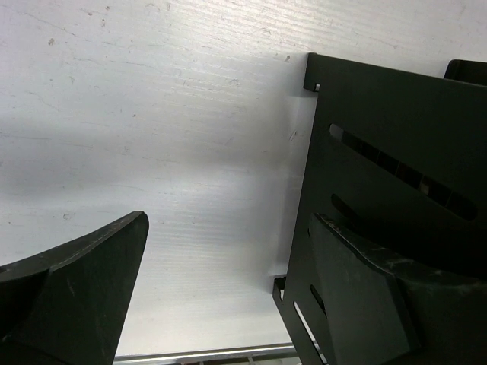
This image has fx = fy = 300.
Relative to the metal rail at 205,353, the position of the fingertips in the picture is higher.
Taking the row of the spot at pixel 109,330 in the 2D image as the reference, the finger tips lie above it.
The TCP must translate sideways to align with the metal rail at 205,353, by 2.4 centimetres left.
